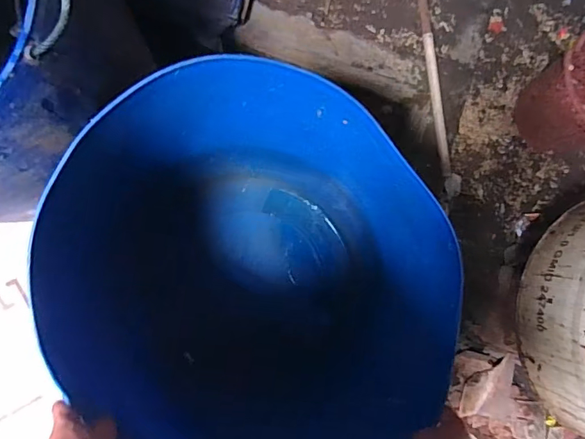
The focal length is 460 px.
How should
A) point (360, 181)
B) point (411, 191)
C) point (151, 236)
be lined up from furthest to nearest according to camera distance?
point (151, 236) > point (360, 181) > point (411, 191)

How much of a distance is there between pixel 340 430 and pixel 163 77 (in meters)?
0.763

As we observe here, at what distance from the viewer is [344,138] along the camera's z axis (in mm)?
814

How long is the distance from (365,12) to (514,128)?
50.1 cm

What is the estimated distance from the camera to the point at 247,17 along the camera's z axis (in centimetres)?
110.8

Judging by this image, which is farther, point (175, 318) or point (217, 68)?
point (175, 318)

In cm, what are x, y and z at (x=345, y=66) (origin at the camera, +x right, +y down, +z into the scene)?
(14.0, -38.7, 114.7)

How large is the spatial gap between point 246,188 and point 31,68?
75.4 cm

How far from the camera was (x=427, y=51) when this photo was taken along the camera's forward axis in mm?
1141

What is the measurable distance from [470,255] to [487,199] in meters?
0.151

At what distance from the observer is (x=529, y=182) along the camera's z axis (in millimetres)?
1186

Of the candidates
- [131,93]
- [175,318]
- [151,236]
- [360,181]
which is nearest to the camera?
[131,93]

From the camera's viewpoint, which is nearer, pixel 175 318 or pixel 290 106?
pixel 290 106

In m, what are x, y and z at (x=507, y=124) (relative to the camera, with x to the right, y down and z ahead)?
(0.584, -0.256, 1.189)

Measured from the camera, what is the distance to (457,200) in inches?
44.98

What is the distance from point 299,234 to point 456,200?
429 mm

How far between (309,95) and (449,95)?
57.9 centimetres

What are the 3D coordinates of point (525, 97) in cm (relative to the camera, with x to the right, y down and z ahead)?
(63.5, -33.0, 119.0)

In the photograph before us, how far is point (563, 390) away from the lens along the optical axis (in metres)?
0.853

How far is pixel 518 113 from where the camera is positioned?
1.189 m

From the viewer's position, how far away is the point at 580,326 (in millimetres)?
785

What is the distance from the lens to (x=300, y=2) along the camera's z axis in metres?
1.122

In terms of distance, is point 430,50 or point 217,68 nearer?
point 217,68
